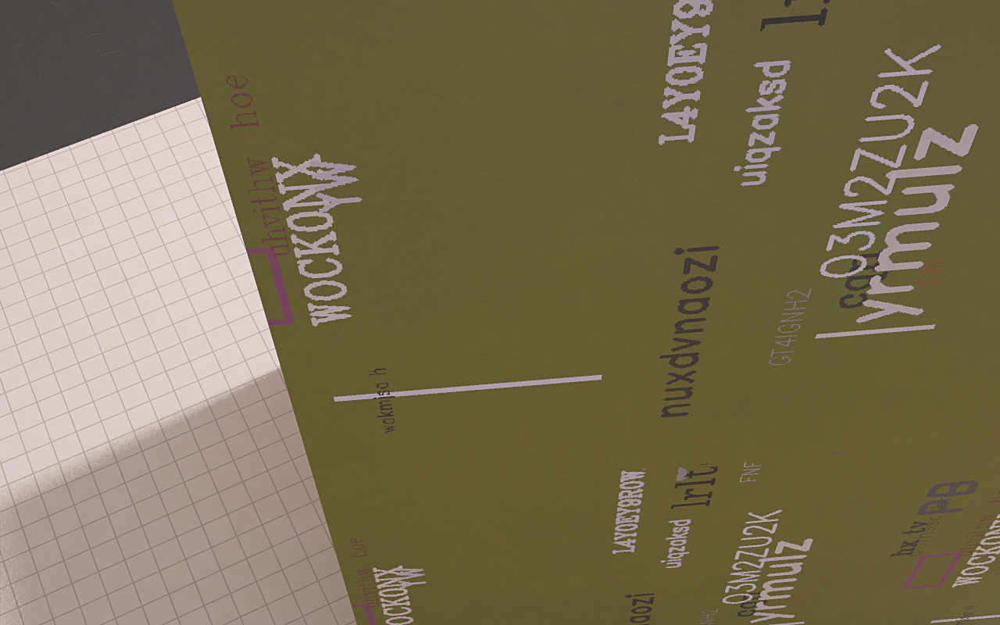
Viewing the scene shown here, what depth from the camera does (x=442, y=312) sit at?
0.757 feet

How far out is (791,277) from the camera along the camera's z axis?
23.1cm

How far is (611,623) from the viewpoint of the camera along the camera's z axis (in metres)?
0.36

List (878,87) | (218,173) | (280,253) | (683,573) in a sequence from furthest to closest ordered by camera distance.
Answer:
(218,173) > (683,573) > (280,253) > (878,87)

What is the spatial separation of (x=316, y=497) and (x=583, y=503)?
0.16 metres

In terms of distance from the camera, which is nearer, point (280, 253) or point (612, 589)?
point (280, 253)

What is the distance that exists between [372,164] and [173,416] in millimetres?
275

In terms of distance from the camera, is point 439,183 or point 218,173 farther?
point 218,173

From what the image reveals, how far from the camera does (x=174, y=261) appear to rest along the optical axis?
487mm

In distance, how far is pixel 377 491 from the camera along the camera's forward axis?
28.3 centimetres

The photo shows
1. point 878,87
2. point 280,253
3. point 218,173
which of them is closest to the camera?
point 878,87

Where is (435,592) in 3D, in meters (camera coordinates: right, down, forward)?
(-0.015, 0.067, 0.330)

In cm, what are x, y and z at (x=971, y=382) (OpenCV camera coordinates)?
(9.1, 1.3, 26.6)

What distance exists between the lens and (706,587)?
341mm

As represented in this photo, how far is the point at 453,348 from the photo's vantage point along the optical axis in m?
0.24

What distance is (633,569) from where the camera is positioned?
32.8 centimetres

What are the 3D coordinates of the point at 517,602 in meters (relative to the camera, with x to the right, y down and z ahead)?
(0.004, 0.071, 0.340)

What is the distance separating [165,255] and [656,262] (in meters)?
0.30

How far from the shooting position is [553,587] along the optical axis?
0.33m

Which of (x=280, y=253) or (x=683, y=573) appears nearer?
(x=280, y=253)

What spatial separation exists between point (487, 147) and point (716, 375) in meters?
0.08

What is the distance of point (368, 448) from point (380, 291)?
0.175 feet

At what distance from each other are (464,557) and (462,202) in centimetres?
13.0
